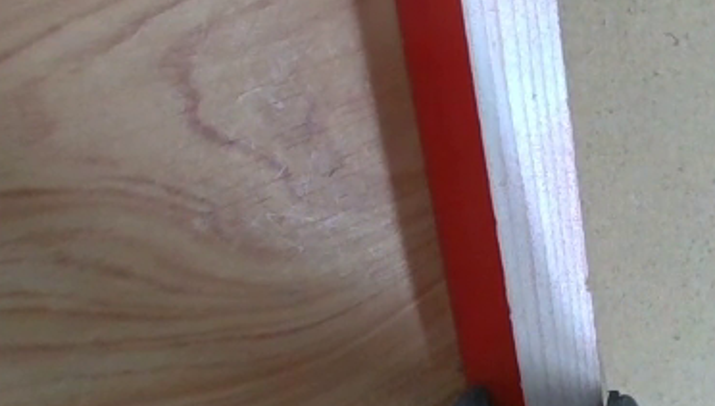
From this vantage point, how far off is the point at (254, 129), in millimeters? 126 mm.
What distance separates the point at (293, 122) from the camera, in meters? The depth is 0.128 m.
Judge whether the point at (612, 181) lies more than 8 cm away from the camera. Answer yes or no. Yes
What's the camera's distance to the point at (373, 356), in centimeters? 13.9 cm.
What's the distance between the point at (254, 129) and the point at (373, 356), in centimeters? Estimated: 4.1 cm.
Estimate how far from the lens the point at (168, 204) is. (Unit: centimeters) Roughly 12.3 cm from the viewpoint.
